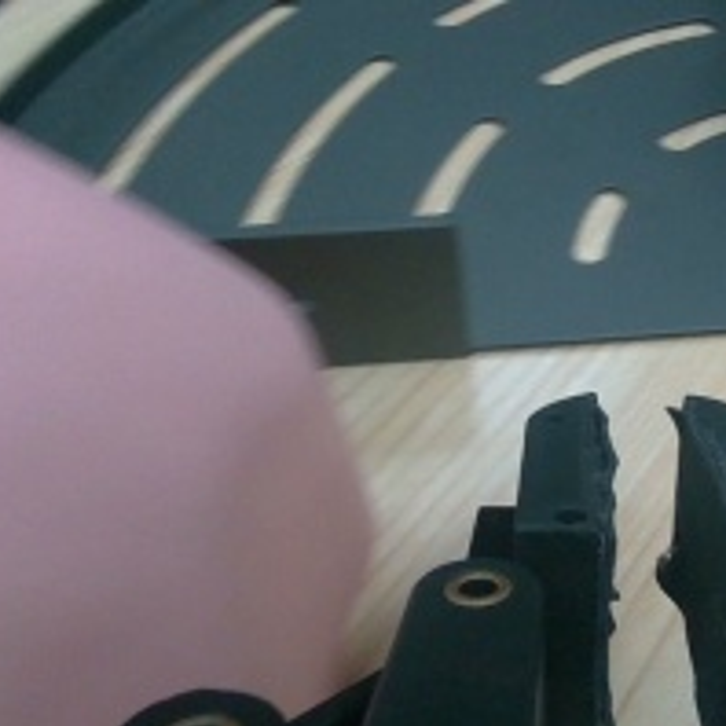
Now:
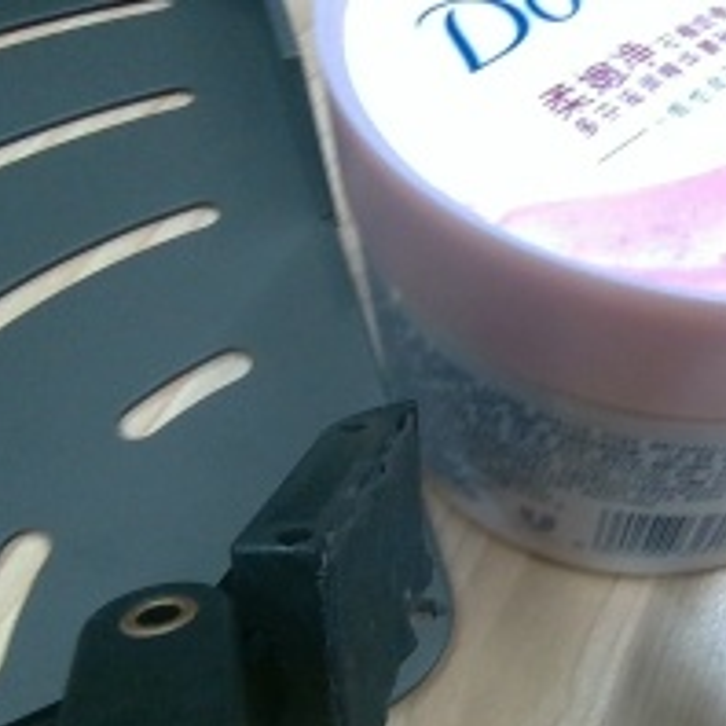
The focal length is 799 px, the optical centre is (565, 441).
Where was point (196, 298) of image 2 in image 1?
[704, 77]
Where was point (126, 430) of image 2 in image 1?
[667, 144]
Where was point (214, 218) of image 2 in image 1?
[711, 30]
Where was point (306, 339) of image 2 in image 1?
out of view
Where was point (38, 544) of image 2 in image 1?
[618, 198]
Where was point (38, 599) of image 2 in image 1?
[621, 226]
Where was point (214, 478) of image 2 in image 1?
[725, 182]
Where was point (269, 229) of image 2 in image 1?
out of view
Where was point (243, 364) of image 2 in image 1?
out of view
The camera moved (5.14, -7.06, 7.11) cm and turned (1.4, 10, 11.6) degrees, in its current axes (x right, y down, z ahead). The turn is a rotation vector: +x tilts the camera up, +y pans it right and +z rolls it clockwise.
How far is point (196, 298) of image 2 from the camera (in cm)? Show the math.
Same point in image 1: (704, 77)
Lens distortion: small
With the camera's turn undone = (704, 77) rotated by (-1.4, -10, -11.6) degrees = (491, 97)
Shift in x = 491 − 196 = 295 px
Pixels from centre = 491 − 565 = -74 px
Depth = (focal length × move right − pixels from centre × move ahead) / shift = (799 × 5.14 − (-74) × 7.11) / 295 = (4106.86 − (-526.14)) / 295 = 4633 / 295 = 15.7 cm
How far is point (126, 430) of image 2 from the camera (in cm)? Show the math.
Same point in image 1: (667, 144)
Lens distortion: small
With the camera's turn undone = (667, 144) rotated by (-1.4, -10, -11.6) degrees = (468, 166)
Shift in x = 468 − 126 = 342 px
Pixels from centre = 468 − 565 = -97 px
Depth = (focal length × move right − pixels from centre × move ahead) / shift = (799 × 5.14 − (-97) × 7.11) / 342 = (4106.86 − (-689.67)) / 342 = 4796.53 / 342 = 14.0 cm
